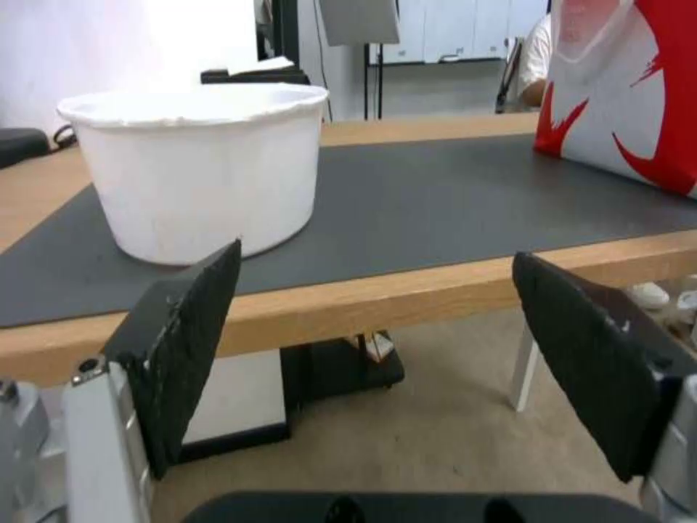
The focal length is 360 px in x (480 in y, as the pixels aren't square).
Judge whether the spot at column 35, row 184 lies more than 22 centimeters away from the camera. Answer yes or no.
Yes
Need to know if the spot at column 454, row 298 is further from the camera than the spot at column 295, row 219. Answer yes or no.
No
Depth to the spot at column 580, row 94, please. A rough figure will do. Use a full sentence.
The spot at column 580, row 94 appears at a camera distance of 47 centimeters.
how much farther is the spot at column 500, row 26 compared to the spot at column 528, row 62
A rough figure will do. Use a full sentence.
Along the optical axis, the spot at column 500, row 26 is offset behind the spot at column 528, row 62 by 98 centimeters.
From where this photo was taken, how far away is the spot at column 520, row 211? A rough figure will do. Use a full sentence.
Measured from the camera, the spot at column 520, row 211 is 39 centimeters away.
